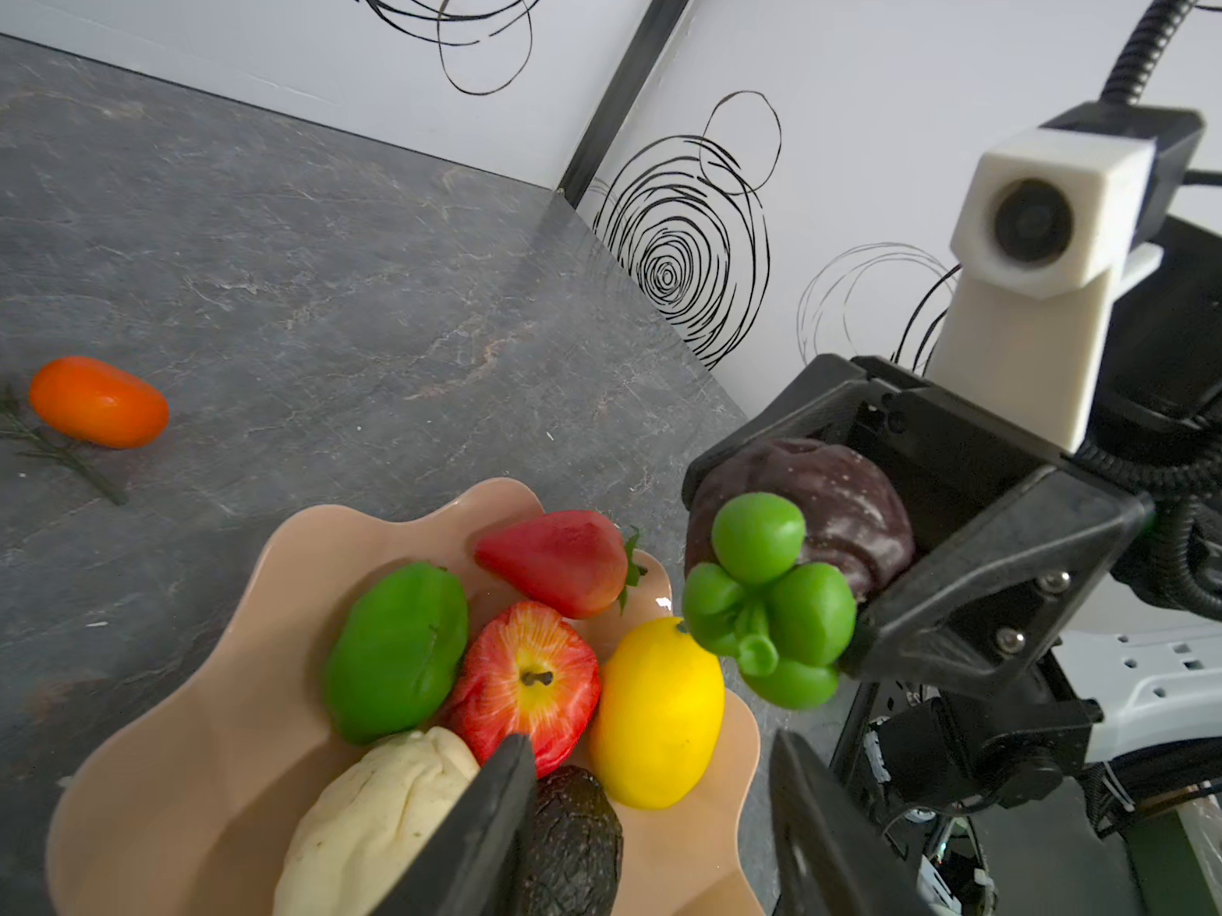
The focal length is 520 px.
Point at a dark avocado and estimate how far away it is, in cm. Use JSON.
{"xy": [574, 859], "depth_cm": 19.5}
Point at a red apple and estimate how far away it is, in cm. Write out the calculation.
Location: (527, 684)
Endpoints: (462, 666), (593, 713)
Size in pixels = sqrt((593 - 462)^2 + (713 - 666)^2) = 139 px
True size ≈ 5.8 cm
Distance from the camera = focal length * true size / size in pixels = 520 * 5.8 / 139 = 21.7 cm
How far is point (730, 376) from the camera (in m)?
0.771
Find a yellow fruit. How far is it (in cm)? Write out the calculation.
Location: (657, 726)
Endpoints: (600, 701), (721, 726)
Size in pixels = sqrt((721 - 600)^2 + (726 - 701)^2) = 124 px
True size ≈ 5.4 cm
Distance from the camera = focal length * true size / size in pixels = 520 * 5.4 / 124 = 22.6 cm
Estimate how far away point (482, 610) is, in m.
0.275
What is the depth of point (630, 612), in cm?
29.7
